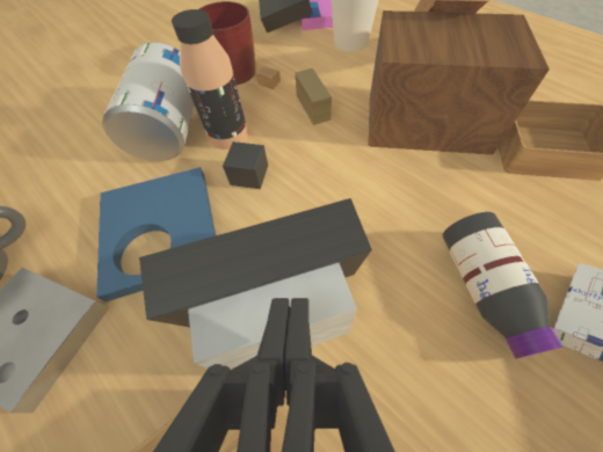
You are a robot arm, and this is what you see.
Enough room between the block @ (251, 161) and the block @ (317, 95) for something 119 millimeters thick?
nope
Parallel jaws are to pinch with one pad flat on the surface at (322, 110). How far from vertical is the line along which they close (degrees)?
90 deg
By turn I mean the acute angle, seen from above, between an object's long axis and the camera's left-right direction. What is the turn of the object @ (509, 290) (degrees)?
79 deg
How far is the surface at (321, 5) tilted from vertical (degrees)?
90 deg
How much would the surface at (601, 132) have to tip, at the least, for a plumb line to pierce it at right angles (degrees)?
90 deg
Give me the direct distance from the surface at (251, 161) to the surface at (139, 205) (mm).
113 millimeters
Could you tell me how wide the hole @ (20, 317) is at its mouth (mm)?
11 millimeters
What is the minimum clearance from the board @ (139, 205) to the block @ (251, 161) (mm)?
23 millimeters
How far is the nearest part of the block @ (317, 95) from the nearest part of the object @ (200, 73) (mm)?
73 millimeters
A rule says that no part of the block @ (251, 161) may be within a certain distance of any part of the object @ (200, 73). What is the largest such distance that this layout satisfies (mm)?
23 millimeters
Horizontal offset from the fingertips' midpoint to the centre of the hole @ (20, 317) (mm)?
212 millimeters
